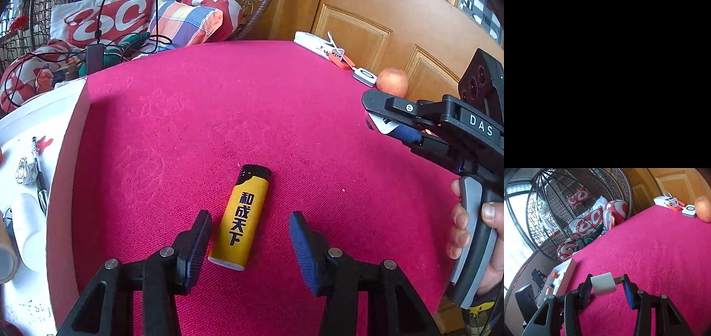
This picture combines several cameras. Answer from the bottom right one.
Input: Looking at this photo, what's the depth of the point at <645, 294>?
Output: Approx. 6.9cm.
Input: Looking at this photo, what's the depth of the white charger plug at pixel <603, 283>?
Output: Approx. 9.6cm.
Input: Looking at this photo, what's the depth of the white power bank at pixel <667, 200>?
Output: Approx. 23.9cm.
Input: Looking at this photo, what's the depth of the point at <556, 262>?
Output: Approx. 59.8cm.
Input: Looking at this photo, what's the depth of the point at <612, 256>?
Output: Approx. 27.4cm.
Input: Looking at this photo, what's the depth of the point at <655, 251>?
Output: Approx. 17.8cm.
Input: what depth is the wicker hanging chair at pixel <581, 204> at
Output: Approx. 92.2cm.
